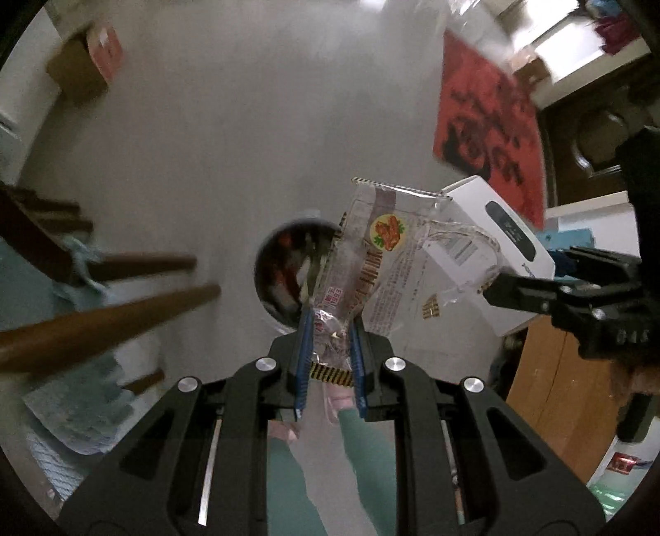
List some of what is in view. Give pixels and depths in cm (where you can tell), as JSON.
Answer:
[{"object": "clear wrapper", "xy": [371, 264]}, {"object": "round bin", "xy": [289, 272], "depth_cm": 52.1}, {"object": "floor", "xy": [247, 123], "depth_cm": 68.3}]

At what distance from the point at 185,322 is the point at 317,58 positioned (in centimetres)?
100.3

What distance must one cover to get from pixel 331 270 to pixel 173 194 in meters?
0.738

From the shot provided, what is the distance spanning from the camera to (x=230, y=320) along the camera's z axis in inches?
26.40

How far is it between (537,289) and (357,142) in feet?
2.439

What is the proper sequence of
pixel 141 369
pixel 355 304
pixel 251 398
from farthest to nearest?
pixel 141 369 > pixel 355 304 > pixel 251 398

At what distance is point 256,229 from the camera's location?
69.0 centimetres

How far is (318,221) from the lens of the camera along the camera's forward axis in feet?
1.603

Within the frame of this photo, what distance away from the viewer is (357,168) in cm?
73.5

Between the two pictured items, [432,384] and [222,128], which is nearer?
[432,384]

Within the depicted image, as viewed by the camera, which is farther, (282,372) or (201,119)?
(201,119)

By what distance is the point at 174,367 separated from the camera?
0.623 meters

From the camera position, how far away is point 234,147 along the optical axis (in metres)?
0.680

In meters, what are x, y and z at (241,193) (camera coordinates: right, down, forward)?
(-0.260, -0.188, 0.683)

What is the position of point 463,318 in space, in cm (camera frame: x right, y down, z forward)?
(43.8, 20.2, 75.1)

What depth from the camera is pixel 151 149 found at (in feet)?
2.063

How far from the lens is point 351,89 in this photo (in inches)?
28.90

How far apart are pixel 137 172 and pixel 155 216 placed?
18.3 centimetres
